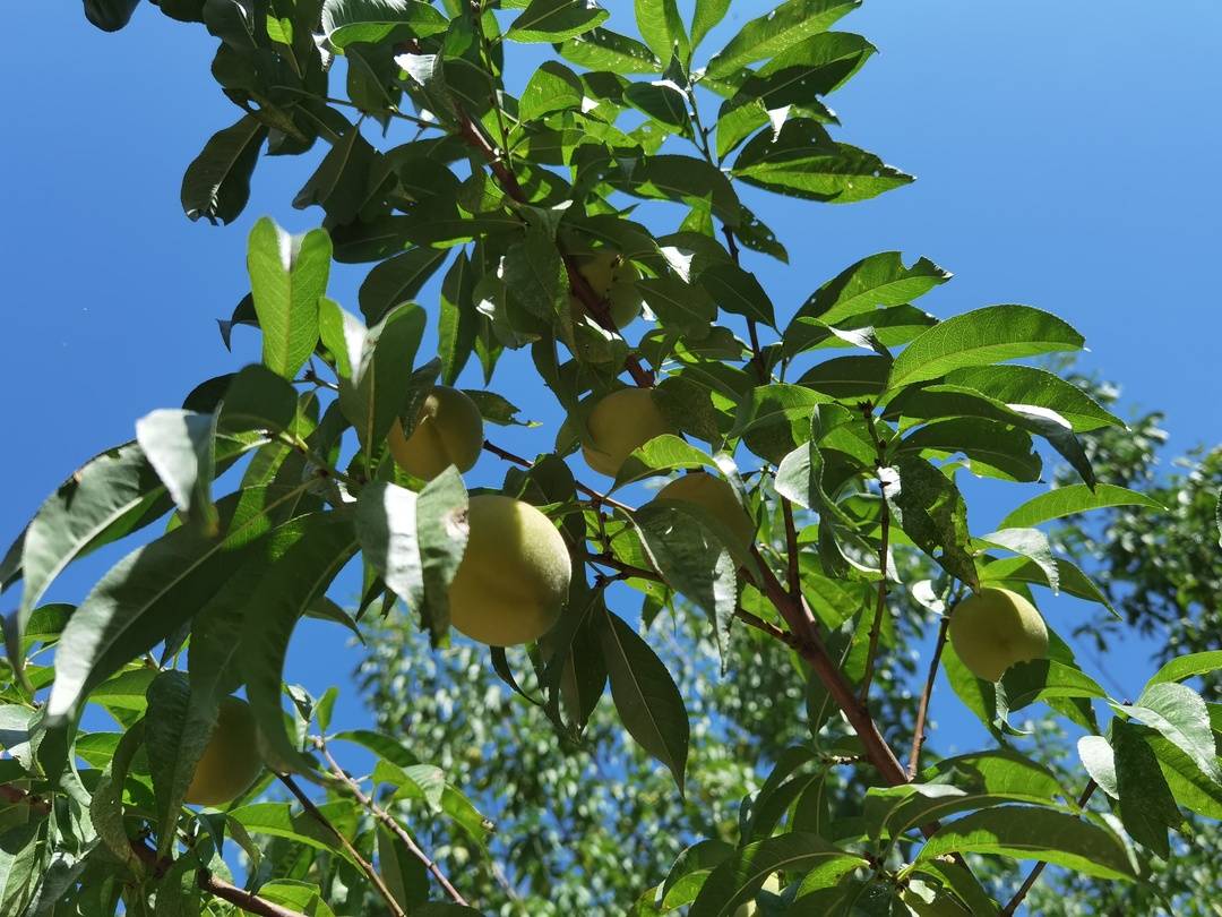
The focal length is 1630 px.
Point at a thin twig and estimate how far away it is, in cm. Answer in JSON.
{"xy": [881, 559], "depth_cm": 79.6}
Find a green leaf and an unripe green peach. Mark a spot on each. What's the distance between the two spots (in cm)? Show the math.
Green leaf: at (284, 617), depth ≈ 61.8 cm
Unripe green peach: at (508, 574), depth ≈ 68.5 cm
Offset in the image plane ≈ 8.2 cm
Depth offset = 68.5 − 61.8 = 6.7 cm
Distance = √(offset in the image plane² + depth offset²) = √(8.2² + 6.7²) = 10.6 cm
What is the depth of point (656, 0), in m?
0.984
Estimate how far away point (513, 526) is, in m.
0.691
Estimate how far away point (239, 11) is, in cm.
91.2
